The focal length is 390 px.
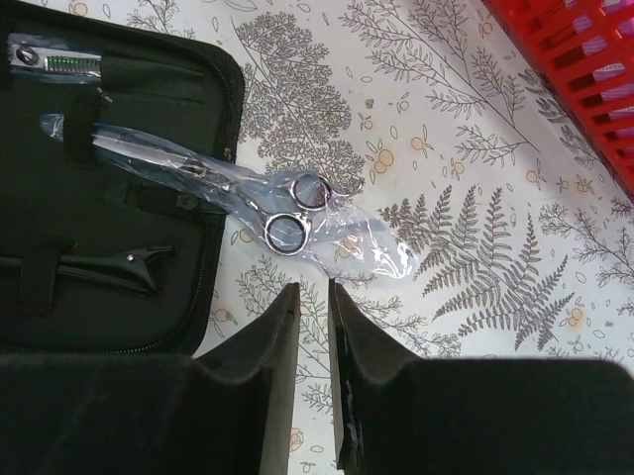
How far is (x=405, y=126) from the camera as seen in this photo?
25.8 cm

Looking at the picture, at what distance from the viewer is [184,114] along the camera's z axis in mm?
231

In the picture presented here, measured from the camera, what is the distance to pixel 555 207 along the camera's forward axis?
27.6cm

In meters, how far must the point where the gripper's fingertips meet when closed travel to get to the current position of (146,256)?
0.112

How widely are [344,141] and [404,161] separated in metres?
0.043

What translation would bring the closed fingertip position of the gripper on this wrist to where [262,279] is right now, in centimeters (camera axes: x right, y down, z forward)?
(-3.3, 0.4, 9.5)

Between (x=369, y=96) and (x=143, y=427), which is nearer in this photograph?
(x=143, y=427)

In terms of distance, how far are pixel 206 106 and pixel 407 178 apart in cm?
13.5

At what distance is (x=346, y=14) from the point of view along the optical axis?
0.820ft

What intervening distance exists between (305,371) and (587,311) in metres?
0.211

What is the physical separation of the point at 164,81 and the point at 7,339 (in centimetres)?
17.2

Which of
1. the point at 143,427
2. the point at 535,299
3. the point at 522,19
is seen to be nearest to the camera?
the point at 143,427

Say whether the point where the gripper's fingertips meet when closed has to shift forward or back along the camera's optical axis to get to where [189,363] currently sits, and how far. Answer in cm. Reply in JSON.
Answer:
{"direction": "back", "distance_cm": 11.4}

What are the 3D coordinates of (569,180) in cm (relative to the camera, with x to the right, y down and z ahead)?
(18.1, -4.4, 27.8)

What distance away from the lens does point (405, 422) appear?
36mm

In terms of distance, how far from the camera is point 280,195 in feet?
0.791

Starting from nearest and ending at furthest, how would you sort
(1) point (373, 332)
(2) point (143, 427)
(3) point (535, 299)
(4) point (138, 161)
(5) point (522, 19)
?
(2) point (143, 427) → (1) point (373, 332) → (4) point (138, 161) → (5) point (522, 19) → (3) point (535, 299)

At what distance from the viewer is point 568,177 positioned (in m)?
0.278

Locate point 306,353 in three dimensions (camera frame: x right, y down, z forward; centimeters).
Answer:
(-0.7, 7.2, 25.0)

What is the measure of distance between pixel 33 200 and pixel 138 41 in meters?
0.109

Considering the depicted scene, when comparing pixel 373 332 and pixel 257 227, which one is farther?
pixel 257 227

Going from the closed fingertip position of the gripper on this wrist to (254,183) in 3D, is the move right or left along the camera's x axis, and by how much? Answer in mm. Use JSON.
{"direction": "left", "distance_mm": 37}

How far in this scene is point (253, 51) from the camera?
0.791 feet

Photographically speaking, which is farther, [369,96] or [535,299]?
[535,299]

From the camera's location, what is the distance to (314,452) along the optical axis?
0.252 metres

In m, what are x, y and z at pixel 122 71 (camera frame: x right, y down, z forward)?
(-0.111, -0.097, 0.219)

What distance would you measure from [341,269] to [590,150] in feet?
0.670
